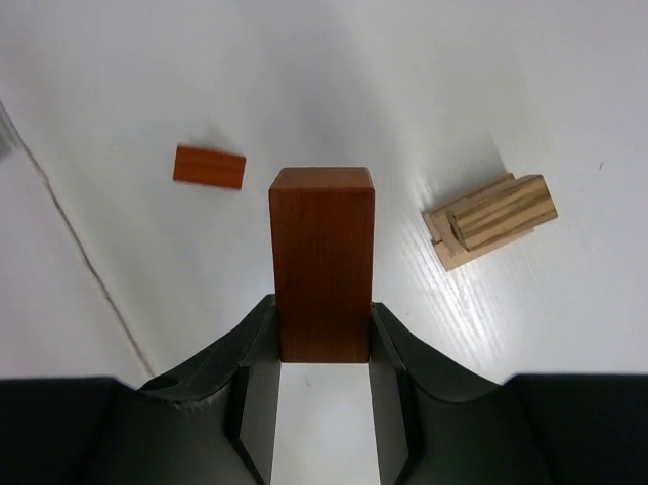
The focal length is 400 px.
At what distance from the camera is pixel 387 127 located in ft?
1.069

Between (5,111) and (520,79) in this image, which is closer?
(520,79)

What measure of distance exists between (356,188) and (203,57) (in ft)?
0.947

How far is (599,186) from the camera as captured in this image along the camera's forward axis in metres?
0.309

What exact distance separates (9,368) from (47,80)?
0.950ft

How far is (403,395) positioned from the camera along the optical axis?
72mm

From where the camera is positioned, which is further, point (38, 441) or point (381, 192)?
point (381, 192)

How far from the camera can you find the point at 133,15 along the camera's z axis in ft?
1.122

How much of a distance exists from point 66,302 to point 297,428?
25.5 cm

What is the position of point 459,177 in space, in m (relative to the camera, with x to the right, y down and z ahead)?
(0.109, -0.052, 0.324)

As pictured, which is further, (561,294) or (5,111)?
(5,111)

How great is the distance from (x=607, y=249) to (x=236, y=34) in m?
0.347

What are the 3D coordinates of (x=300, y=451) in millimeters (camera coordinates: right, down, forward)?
(-23, 203, 387)

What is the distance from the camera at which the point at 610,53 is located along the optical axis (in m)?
0.293

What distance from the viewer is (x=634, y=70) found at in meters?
0.293

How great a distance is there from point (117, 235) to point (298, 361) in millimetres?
309

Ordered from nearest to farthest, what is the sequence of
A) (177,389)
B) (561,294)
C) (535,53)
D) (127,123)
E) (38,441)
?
(38,441)
(177,389)
(535,53)
(561,294)
(127,123)

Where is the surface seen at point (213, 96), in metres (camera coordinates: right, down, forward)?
(-0.094, -0.124, 0.343)

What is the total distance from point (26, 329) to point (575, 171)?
524 millimetres

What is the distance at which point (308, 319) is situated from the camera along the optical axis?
0.420ft

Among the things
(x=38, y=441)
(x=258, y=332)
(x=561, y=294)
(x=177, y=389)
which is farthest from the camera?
(x=561, y=294)

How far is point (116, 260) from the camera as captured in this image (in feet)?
1.253

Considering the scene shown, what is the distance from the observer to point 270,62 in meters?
0.331
